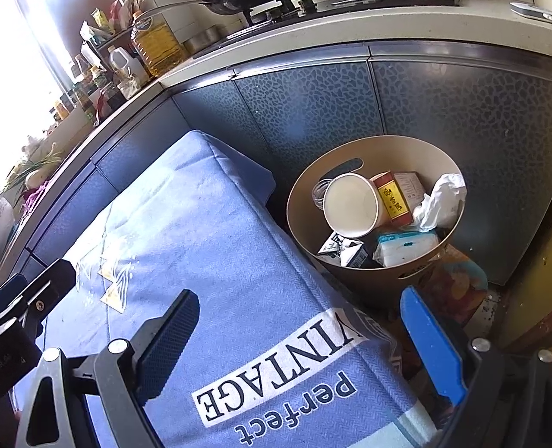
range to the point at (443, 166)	276 millimetres
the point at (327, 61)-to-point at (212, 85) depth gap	254 millimetres
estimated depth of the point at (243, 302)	222 millimetres
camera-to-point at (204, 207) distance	314 millimetres
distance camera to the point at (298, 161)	723 millimetres
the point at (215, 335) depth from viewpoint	220 millimetres
